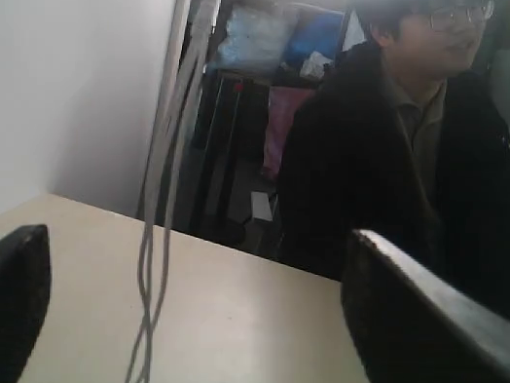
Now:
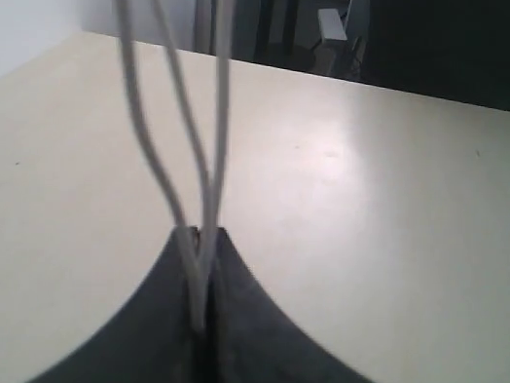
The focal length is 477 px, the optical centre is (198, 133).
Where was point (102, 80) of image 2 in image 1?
[63, 239]
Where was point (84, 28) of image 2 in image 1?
[49, 190]
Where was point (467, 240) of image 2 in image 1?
out of view
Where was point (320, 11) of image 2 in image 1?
[253, 193]
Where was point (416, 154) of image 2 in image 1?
[326, 329]
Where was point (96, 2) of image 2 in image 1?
[63, 168]
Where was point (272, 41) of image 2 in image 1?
[207, 213]
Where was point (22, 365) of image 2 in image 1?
out of view
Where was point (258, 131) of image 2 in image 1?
[197, 297]
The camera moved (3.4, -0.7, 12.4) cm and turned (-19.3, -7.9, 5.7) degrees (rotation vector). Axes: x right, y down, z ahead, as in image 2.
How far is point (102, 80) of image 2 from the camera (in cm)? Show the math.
Match in image 1: (63, 239)
Lens distortion: small
Without the rotation = (63, 239) rotated by (19.3, 7.9, -5.7) degrees = (137, 85)
Disparity in x = 137 - 102 = 35 px
Pixels from centre = 137 - 198 = -61 px
Depth = (focal length * move right - pixels from centre * move ahead) / disparity = (477 * 3.4 - (-61) * 12.4) / 35 = (1621.8 - (-756.4)) / 35 = 2378.2 / 35 = 67.9 cm
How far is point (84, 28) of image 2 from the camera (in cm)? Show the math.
Match in image 1: (49, 190)
Lens distortion: small
Without the rotation = (49, 190) rotated by (19.3, 7.9, -5.7) degrees = (116, 39)
Disparity in x = 116 - 84 = 32 px
Pixels from centre = 116 - 198 = -82 px
Depth = (focal length * move right - pixels from centre * move ahead) / disparity = (477 * 3.4 - (-82) * 12.4) / 32 = (1621.8 - (-1016.8)) / 32 = 2638.6 / 32 = 82.5 cm
